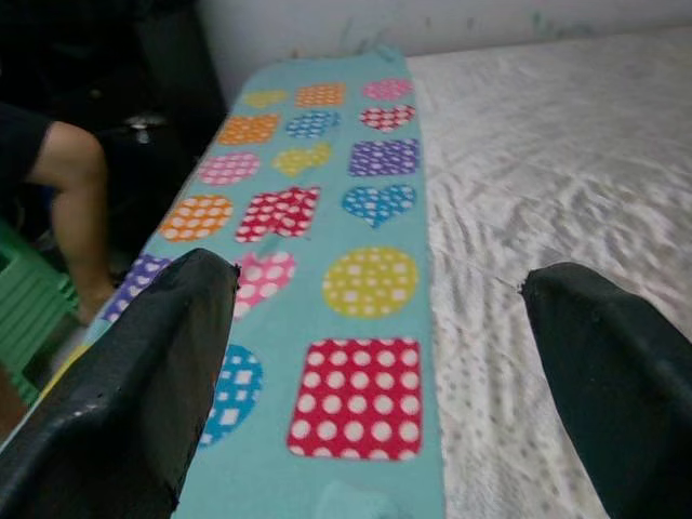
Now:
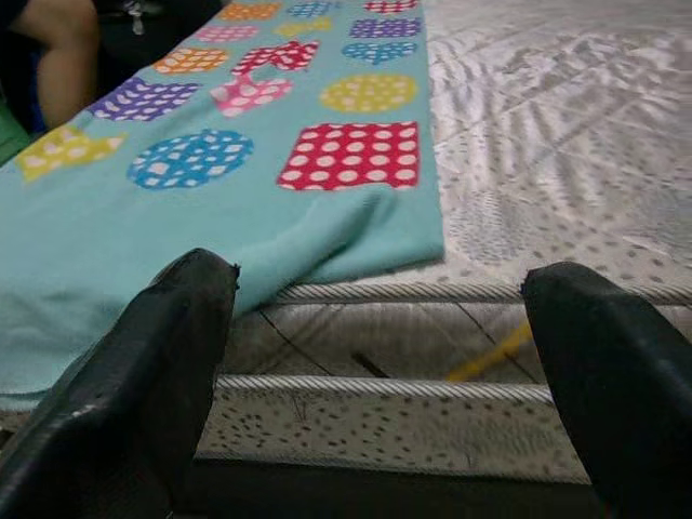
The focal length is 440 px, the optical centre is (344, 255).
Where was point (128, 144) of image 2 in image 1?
hidden
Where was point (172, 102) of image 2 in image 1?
hidden
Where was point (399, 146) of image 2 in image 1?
[402, 380]
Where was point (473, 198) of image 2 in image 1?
[475, 470]
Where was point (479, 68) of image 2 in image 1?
[478, 233]
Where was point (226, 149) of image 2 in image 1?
[237, 379]
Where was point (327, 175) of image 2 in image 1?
[334, 430]
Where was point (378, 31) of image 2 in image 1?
[377, 165]
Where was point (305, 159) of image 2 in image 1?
[312, 401]
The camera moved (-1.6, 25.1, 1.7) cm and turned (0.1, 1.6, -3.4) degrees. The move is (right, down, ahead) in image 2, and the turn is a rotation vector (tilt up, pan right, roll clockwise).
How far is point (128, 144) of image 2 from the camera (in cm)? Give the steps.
Same point in image 1: hidden, so can't triangulate
Estimated depth ≈ 50.7 cm
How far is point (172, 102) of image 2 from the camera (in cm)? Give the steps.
Same point in image 1: hidden, so can't triangulate
Estimated depth ≈ 60.5 cm
